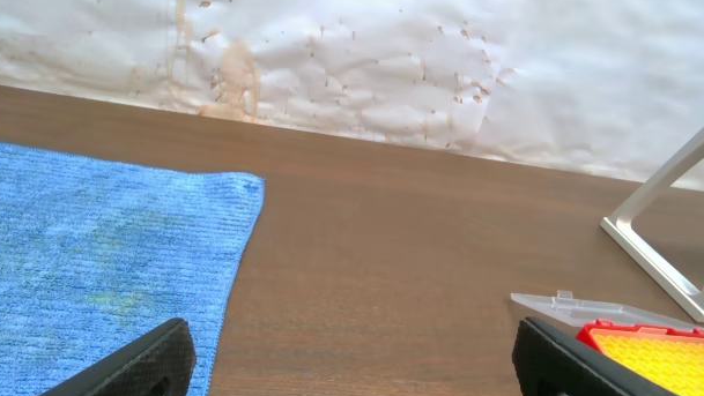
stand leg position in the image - (657, 268)
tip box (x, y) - (652, 352)
